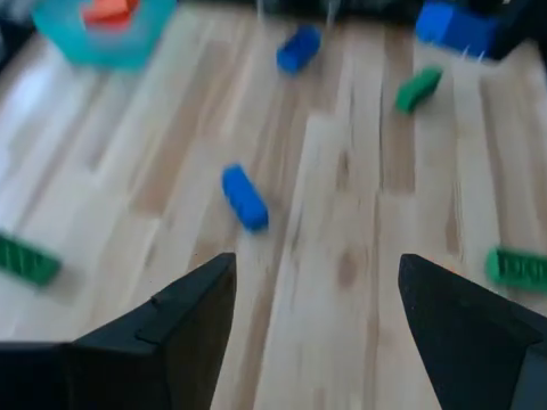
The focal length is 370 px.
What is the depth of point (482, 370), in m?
0.070
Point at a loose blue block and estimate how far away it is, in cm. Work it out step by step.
Position in the image: (244, 196)
Endpoints: (225, 169), (263, 229)
Size in the image = √((263 - 225)² + (229 - 169)²) = 71 px
True size ≈ 7.3 cm
Depth = focal length × true size / size in the image = 370 × 7.3 / 71 = 38.0 cm
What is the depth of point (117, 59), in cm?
48.7
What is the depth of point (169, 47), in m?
0.525
